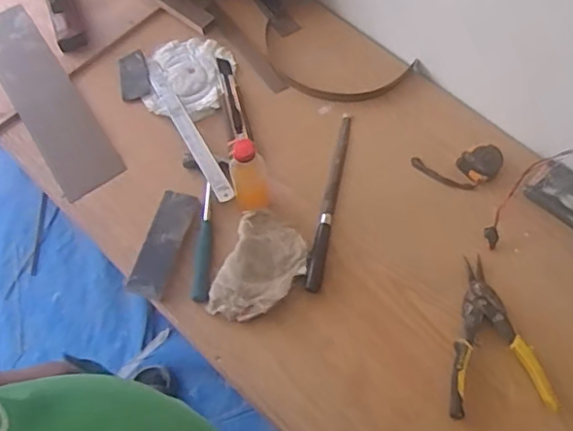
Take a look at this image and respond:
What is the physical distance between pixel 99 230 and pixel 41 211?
2.723 feet

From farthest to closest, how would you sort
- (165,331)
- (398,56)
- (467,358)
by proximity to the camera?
(165,331) > (398,56) > (467,358)

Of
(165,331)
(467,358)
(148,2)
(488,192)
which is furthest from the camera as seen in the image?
(165,331)

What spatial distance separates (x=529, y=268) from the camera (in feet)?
2.919

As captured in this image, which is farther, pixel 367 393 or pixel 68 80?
pixel 68 80

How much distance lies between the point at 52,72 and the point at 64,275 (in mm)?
684

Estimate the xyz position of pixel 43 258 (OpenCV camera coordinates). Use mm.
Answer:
(-677, 120, 1649)

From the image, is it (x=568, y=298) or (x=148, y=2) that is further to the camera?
(x=148, y=2)

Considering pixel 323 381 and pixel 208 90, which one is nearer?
pixel 323 381

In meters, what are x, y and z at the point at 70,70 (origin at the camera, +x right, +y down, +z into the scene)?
(-0.408, -0.274, 1.123)

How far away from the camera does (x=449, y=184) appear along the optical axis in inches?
37.62

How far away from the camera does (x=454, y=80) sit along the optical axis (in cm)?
100.7

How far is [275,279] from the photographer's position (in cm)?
89.0

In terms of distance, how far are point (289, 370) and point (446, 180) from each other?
393 mm

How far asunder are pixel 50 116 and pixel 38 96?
57mm

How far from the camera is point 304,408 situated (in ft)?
2.690

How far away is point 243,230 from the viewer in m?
0.914

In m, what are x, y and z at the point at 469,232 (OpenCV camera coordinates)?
(0.281, 0.026, 0.909)

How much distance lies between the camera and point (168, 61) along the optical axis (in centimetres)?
109.2

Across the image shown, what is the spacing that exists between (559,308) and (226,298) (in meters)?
0.486

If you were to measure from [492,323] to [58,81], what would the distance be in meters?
0.861

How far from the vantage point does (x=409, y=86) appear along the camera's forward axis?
3.442 ft

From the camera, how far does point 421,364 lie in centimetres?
82.2
